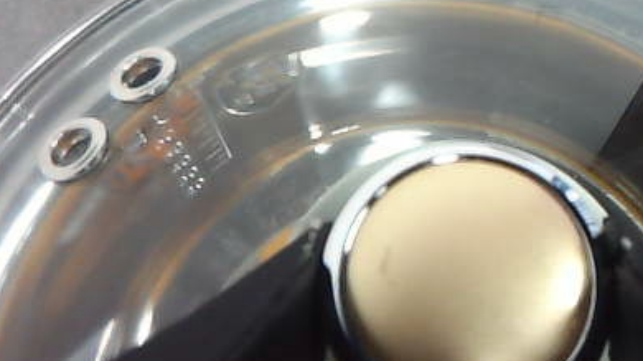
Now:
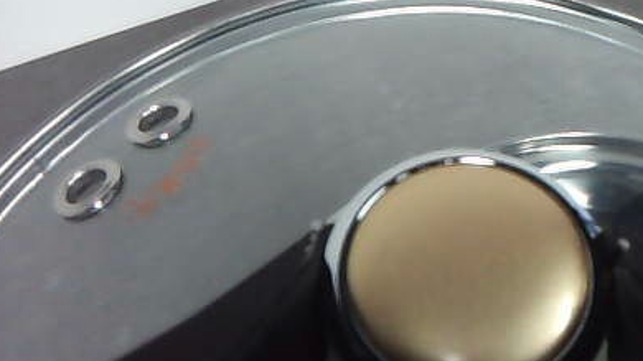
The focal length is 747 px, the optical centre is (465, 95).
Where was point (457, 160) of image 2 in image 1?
moved
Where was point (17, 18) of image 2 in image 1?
out of view
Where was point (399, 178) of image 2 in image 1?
moved
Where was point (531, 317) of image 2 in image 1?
moved
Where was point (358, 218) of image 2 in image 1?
moved
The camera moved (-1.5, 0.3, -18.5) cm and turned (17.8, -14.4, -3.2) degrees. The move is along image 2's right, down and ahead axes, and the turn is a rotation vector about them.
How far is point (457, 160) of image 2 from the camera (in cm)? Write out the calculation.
Match in image 1: it moved, so can't triangulate
Depth by eye ≈ 12.2 cm
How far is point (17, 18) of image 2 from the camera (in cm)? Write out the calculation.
Match in image 1: out of view, so can't triangulate
Depth by eye ≈ 68.2 cm
